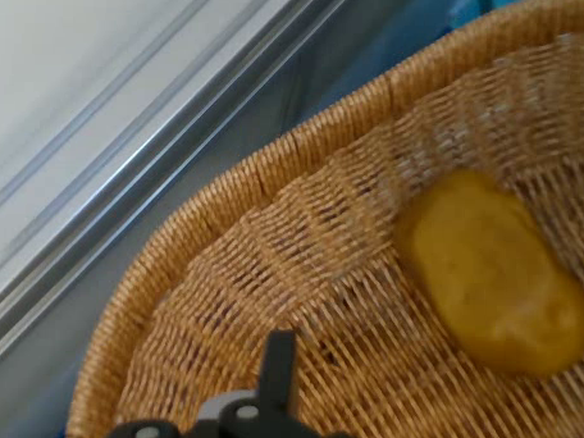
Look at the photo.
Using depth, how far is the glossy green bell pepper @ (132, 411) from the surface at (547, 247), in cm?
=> I don't see a glossy green bell pepper.
Where in the image can you see the basket?
=> (295, 160)
Would you say the surface at (138, 67) or the surface at (405, 73) is farther from the camera?
=> the surface at (138, 67)
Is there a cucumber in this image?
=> no
